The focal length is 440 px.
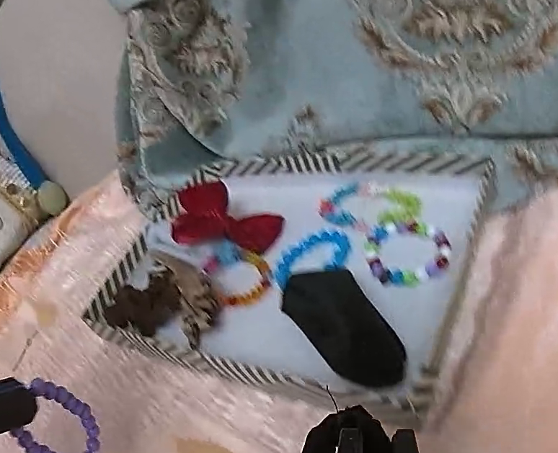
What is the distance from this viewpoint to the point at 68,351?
41.5 centimetres

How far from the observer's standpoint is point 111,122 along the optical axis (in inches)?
28.37

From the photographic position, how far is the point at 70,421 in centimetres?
33.7

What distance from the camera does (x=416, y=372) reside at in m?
0.248

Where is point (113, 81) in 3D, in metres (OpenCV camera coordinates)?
(-0.272, -0.245, 0.665)

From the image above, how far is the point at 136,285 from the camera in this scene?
1.475 ft

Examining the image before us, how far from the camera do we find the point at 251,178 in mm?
499

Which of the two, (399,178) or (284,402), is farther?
(399,178)

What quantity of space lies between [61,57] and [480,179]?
0.702 meters

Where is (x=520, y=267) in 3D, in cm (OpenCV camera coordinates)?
(15.7, 2.2, 26.0)

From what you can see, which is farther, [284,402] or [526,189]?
[526,189]

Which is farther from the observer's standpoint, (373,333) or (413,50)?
(413,50)

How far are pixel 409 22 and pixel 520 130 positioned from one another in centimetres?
14.7

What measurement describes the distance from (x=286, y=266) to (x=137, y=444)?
18.8cm

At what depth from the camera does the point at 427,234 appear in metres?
0.336

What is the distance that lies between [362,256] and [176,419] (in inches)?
7.53

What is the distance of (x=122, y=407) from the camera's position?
32.6cm
